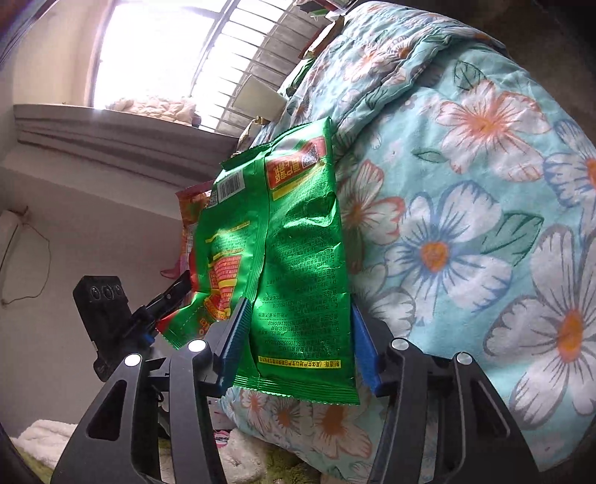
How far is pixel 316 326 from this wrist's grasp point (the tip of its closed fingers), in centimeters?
2.2

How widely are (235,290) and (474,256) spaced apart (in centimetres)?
14.4

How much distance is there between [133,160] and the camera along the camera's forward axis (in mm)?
1181

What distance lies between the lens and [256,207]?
0.17 meters

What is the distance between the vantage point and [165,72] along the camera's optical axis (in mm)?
1554

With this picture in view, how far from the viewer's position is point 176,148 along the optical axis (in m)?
1.29

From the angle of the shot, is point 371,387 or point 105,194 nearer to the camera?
point 371,387

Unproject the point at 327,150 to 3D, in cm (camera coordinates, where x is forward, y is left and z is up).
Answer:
(14.1, -2.1, 6.3)

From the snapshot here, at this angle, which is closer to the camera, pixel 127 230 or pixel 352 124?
pixel 352 124

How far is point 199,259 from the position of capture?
0.664 feet

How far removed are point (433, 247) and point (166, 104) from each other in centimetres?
227.4

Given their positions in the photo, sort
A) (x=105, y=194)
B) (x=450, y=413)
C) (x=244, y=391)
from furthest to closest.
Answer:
1. (x=105, y=194)
2. (x=244, y=391)
3. (x=450, y=413)

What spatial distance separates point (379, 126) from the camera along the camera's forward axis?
0.14 meters

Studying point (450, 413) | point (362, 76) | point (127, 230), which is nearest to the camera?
point (450, 413)

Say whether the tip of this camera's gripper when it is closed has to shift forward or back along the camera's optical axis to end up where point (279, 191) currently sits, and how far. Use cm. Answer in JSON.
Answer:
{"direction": "forward", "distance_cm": 3.0}

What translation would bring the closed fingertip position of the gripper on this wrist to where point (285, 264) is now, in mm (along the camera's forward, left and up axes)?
(2, 7, 26)

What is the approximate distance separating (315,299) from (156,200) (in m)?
1.50

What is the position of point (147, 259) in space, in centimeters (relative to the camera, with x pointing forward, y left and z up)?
(137.4, 104.9, -9.6)

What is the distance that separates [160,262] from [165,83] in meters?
1.85

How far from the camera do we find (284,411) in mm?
155

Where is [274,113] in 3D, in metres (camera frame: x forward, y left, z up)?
(0.359, 0.038, 0.236)

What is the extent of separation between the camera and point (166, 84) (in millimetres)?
1645

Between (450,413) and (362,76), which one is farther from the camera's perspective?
(362,76)

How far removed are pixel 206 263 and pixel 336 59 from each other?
0.919 feet

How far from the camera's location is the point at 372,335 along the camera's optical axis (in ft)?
0.27

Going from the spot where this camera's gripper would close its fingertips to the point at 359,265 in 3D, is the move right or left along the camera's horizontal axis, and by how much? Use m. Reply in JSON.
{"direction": "right", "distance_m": 0.038}

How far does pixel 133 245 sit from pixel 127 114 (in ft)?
2.85
